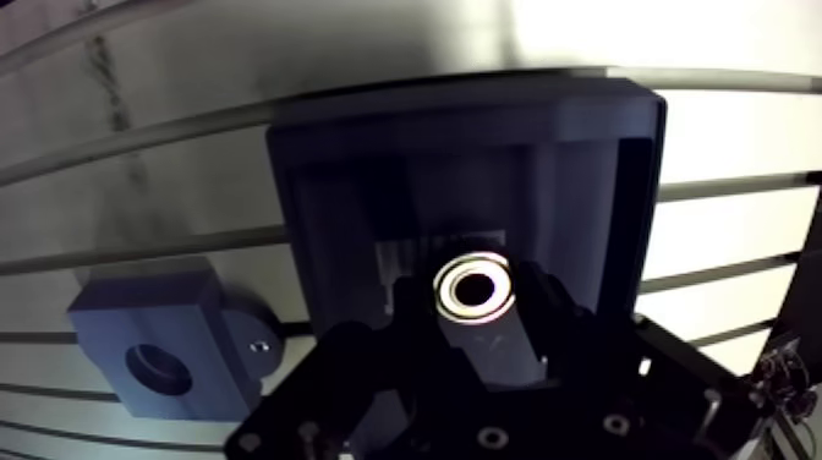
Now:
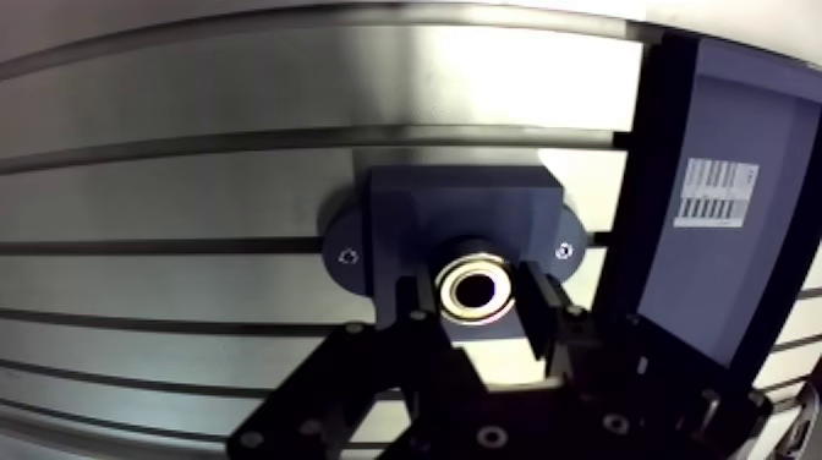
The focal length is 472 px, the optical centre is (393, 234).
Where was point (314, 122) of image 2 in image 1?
[43, 253]
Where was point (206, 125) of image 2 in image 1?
out of view
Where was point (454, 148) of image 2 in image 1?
[134, 263]
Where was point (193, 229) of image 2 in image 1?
[15, 326]
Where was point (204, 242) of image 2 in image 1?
[29, 333]
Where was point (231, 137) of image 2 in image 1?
[12, 262]
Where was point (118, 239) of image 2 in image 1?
out of view
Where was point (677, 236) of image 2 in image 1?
hidden
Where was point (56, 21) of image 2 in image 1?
out of view
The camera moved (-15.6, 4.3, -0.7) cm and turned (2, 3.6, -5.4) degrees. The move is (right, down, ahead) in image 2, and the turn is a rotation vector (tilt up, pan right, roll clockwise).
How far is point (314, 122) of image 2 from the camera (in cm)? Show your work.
In image 1: (43, 253)
Lens distortion: too large to triangulate
Estimated depth ≈ 18.3 cm
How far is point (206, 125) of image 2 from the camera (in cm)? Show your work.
In image 1: out of view, so can't triangulate
Estimated depth ≈ 18.1 cm
